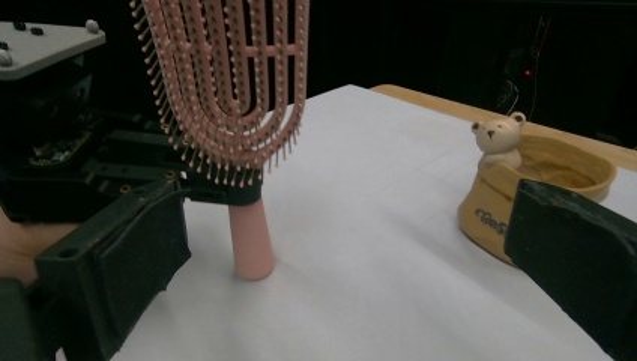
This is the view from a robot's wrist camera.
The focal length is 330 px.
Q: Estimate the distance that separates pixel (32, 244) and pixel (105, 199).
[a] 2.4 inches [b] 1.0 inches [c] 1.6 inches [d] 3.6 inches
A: [c] 1.6 inches
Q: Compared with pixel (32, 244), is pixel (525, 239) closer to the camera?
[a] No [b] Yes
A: [b] Yes
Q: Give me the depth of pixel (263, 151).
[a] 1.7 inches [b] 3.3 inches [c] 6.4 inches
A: [c] 6.4 inches
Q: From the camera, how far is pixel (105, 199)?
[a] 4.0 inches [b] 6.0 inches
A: [b] 6.0 inches
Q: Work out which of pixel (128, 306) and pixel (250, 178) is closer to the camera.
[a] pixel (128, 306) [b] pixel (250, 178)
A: [a] pixel (128, 306)
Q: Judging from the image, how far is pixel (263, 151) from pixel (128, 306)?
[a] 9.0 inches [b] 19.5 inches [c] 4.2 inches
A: [c] 4.2 inches
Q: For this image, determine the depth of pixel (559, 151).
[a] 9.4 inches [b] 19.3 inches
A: [a] 9.4 inches
